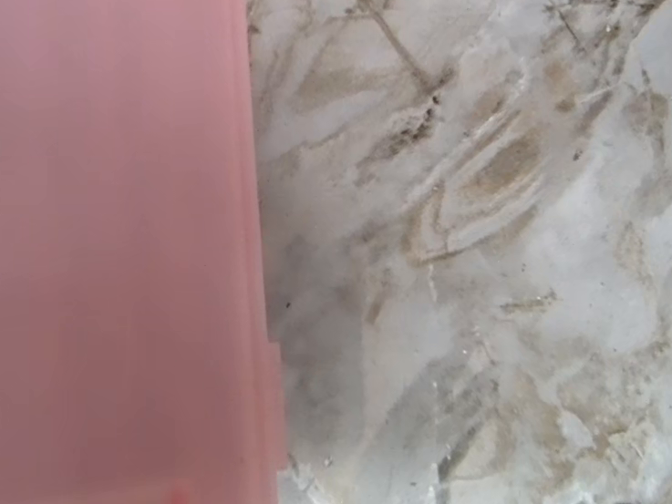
Could you figure out which of the spot at pixel (369,92) and the pink pencil cases at (62,247) is farther away?
(A) the spot at pixel (369,92)
(B) the pink pencil cases at (62,247)
Answer:
(A) the spot at pixel (369,92)
Kindly provide the distance between the pink pencil cases at (62,247) and the spot at pixel (71,288). (Unit: cm)
Answer:
0.7 cm.
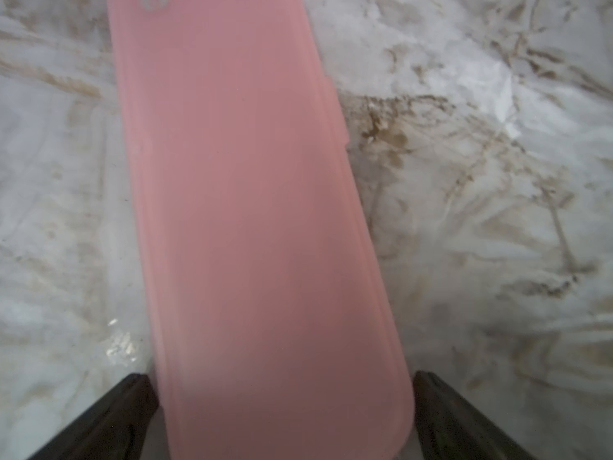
Could you figure out which of the spot at pixel (402,76) and the translucent pink pencil case at (257,218) is farther away?
(A) the translucent pink pencil case at (257,218)
(B) the spot at pixel (402,76)
Answer:
(B) the spot at pixel (402,76)
Kindly provide the distance between the translucent pink pencil case at (257,218) and the spot at pixel (69,116).
(A) 4.2 cm
(B) 19.4 cm
(C) 1.9 cm
(D) 9.0 cm
Answer:
(D) 9.0 cm
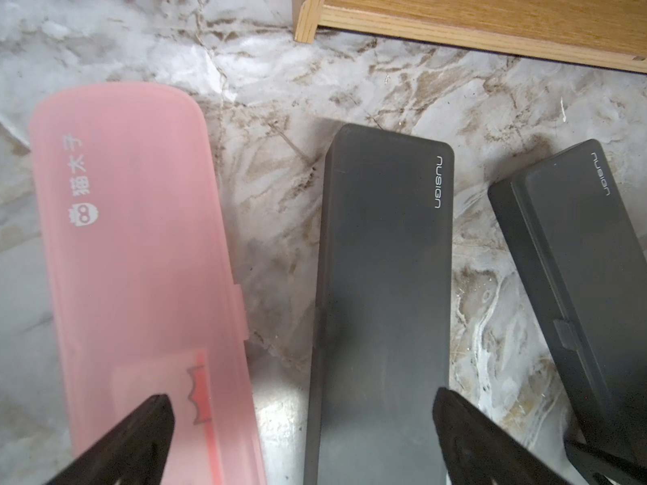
Could you figure out which of the pink case at (138,272) and the spot at pixel (399,252) is farther away?
(A) the pink case at (138,272)
(B) the spot at pixel (399,252)
Answer:
(B) the spot at pixel (399,252)
Kindly provide the distance between the spot at pixel (91,343) and the straight black case at (381,294).
(A) 27.2 cm
(B) 12.9 cm
Answer:
(B) 12.9 cm
